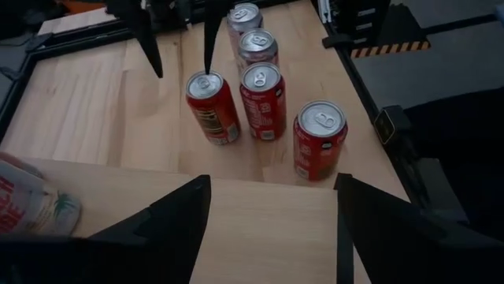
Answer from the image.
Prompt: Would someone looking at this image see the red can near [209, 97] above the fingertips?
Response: Yes.

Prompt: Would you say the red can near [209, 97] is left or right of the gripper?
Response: Left.

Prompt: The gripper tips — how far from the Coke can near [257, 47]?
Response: 31.5 cm.

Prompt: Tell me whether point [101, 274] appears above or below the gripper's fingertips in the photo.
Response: Below.

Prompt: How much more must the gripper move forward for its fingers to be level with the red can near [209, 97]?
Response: 25.1 cm.

